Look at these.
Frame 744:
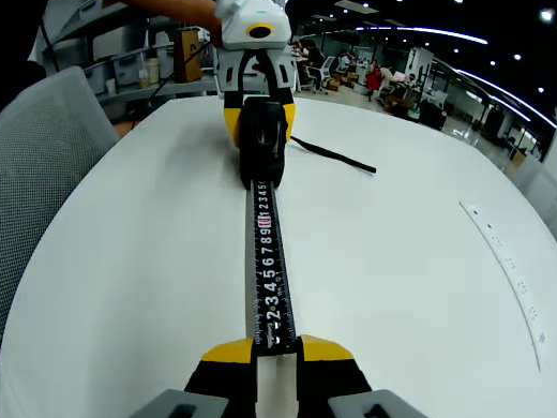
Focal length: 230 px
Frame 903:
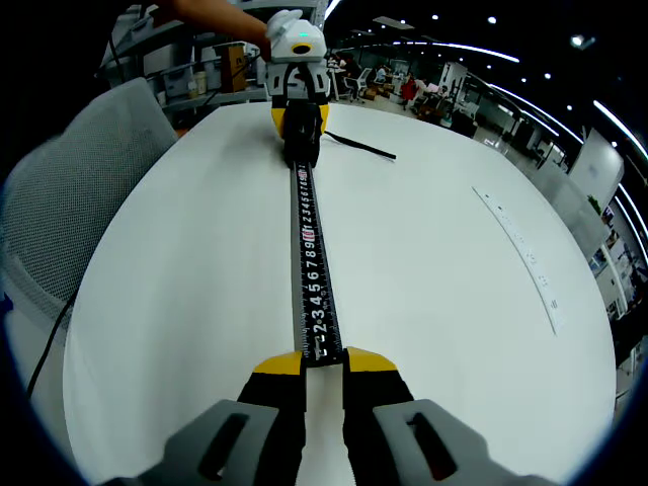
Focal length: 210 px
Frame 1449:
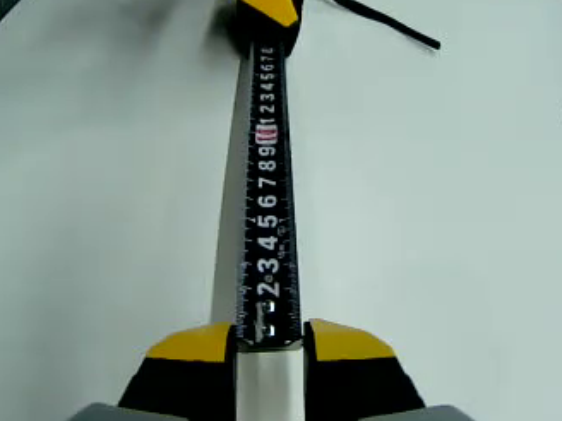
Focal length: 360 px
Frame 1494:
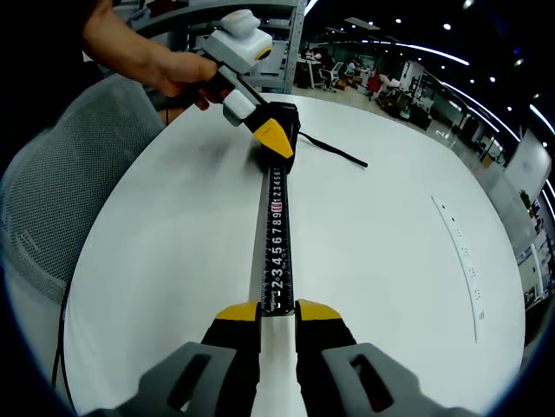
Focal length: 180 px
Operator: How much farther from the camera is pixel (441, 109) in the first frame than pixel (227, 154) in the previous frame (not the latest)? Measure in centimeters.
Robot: 350 centimetres
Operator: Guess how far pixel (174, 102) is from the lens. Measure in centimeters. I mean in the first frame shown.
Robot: 52 centimetres
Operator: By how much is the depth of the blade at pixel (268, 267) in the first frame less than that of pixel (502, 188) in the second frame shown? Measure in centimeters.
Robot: 24 centimetres
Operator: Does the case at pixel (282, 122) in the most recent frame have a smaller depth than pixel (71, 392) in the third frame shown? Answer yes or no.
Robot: no
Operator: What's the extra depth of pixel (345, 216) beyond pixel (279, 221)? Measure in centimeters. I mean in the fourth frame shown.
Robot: 5 centimetres
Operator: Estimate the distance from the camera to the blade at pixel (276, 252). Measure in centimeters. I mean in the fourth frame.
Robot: 14 centimetres
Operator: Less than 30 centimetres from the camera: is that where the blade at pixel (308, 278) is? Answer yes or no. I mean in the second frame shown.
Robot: yes
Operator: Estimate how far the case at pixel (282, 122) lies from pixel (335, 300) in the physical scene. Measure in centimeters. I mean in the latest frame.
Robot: 21 centimetres
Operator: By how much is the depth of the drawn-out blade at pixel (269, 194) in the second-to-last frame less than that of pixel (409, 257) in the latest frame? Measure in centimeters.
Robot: 4 centimetres
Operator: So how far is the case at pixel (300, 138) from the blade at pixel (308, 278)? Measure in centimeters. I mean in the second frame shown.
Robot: 18 centimetres
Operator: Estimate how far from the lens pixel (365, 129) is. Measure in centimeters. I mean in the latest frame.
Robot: 43 centimetres
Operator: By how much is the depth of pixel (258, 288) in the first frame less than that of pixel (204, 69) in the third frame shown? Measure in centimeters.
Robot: 9 centimetres
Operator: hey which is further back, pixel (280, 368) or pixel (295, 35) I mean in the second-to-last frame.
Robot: pixel (295, 35)
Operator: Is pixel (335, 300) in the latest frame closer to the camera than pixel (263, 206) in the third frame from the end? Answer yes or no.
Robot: yes
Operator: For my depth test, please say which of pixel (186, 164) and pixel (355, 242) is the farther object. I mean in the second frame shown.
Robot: pixel (186, 164)
